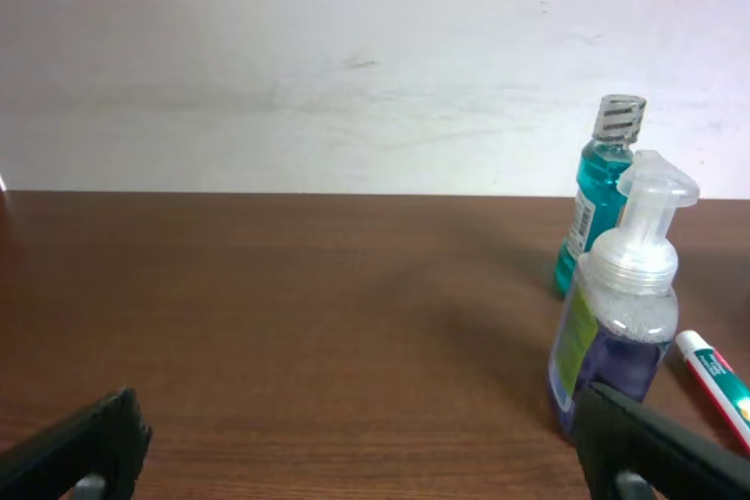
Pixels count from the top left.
Question: Give the coordinates of the pump bottle relative to where the fingertips meet when the gripper is closed, in m, camera axes x forward, y left, z up.
Answer: (0.141, -0.135, 0.008)

Question: Using the camera's axis convention (x forward, y left, z up), give the vector in m that goes from the gripper's fingertips to the toothpaste.
Answer: (0.190, -0.241, -0.067)

Question: What would the camera-frame (x forward, y left, z up) coordinates of the mouthwash be, in m, if you shifted the origin to the gripper's fingertips?
Answer: (0.265, -0.188, 0.079)

